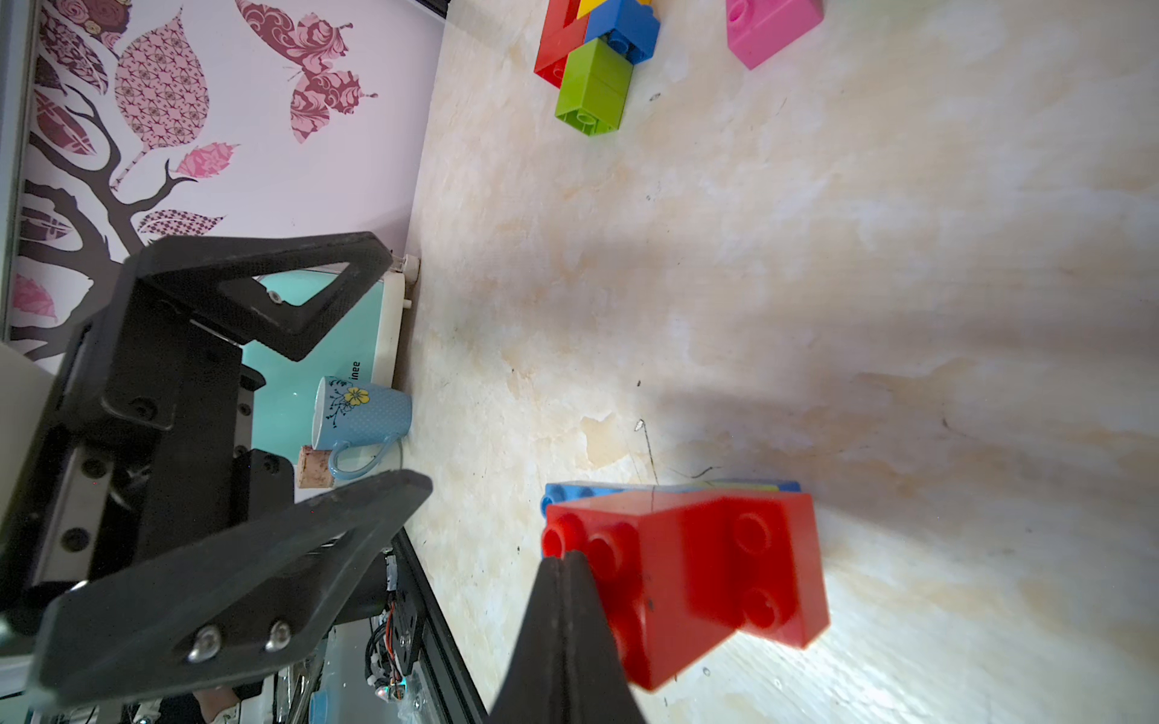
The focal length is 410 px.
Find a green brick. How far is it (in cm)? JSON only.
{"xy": [597, 76], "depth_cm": 25.0}
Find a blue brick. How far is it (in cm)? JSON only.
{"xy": [622, 31], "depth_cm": 23.5}
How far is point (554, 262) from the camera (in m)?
0.31
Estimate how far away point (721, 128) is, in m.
0.20
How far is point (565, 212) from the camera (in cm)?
30.4
